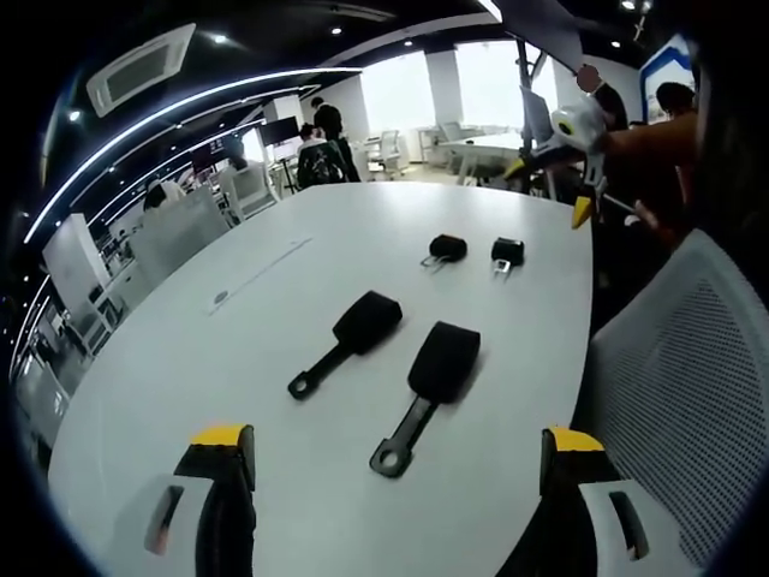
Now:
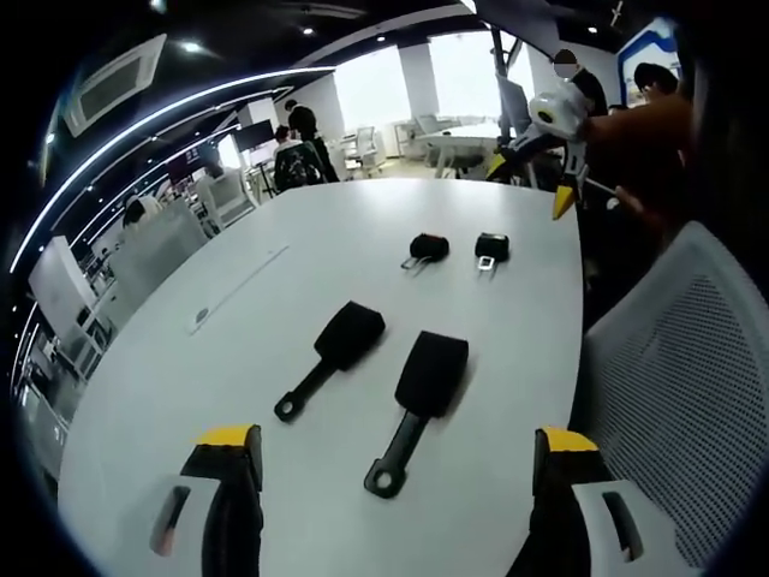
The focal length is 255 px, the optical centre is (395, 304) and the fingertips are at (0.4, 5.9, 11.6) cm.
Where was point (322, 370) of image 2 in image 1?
[338, 353]
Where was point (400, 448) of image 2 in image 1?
[409, 430]
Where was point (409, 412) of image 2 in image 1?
[419, 397]
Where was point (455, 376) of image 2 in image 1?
[467, 366]
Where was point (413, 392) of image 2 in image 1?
[425, 378]
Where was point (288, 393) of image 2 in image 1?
[303, 373]
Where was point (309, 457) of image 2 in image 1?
[318, 434]
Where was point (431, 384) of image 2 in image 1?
[442, 371]
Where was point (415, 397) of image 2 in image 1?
[426, 383]
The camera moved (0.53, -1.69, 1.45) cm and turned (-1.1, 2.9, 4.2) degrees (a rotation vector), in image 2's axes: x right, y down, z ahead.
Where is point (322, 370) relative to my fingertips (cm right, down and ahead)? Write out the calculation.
Match in image 1: (338, 353)
Lens distortion: too large to triangulate
Depth by eye ≈ 26.0 cm
Right of the camera ≈ -7.8 cm
Down from the camera ≈ 7.1 cm
Offset = (right, down, depth) - fingertips = (-7.8, 7.1, 26.0) - (0.4, 5.9, 11.6) = (-8.2, 1.2, 14.4) cm
Between the fingers? no
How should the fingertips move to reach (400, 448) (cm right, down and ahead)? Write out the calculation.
Match in image 1: (409, 430)
Lens distortion: too large to triangulate
Depth by eye ≈ 19.2 cm
Right of the camera ≈ 0.5 cm
Down from the camera ≈ 12.3 cm
Offset = (right, down, depth) - fingertips = (0.5, 12.3, 19.2) - (0.4, 5.9, 11.6) = (0.1, 6.4, 7.6) cm
Between the fingers? no
